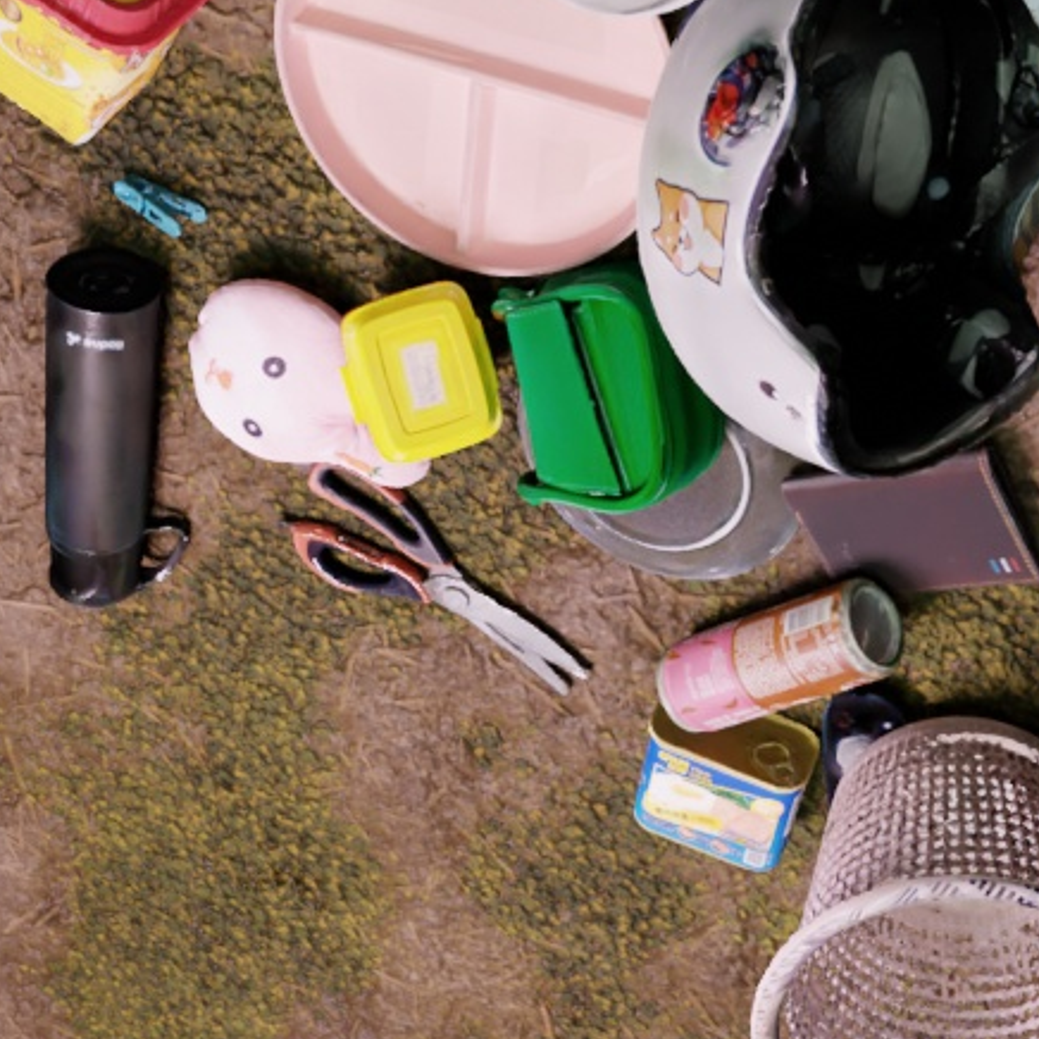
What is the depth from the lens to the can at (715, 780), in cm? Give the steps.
Opposite edges: (648, 727), (810, 785)
Actual size across the view: about 10.4 cm
Size in the image = sqrt((810 - 648)^2 + (785 - 727)^2) = 172 px
Focal length: about 2190 px
Depth = focal length * actual size / size in the image = 2190 * 10.4 / 172 = 132.4 cm
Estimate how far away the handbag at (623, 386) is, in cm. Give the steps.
Opposite edges: (616, 259), (616, 513)
Actual size across the view: about 13.7 cm
Size in the image = 513 - 259 = 254 px
Depth = focal length * actual size / size in the image = 2190 * 13.7 / 254 = 118.1 cm
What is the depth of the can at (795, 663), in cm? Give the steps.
Opposite edges: (661, 702), (901, 615)
Actual size across the view: about 14.7 cm
Size in the image = sqrt((901 - 661)^2 + (702 - 615)^2) = 255 px
Depth = focal length * actual size / size in the image = 2190 * 14.7 / 255 = 126.2 cm
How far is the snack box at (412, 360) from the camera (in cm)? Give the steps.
Opposite edges: (392, 293), (440, 457)
Actual size across the view: about 9.5 cm
Size in the image = sqrt((440 - 392)^2 + (457 - 293)^2) = 171 px
Depth = focal length * actual size / size in the image = 2190 * 9.5 / 171 = 121.7 cm
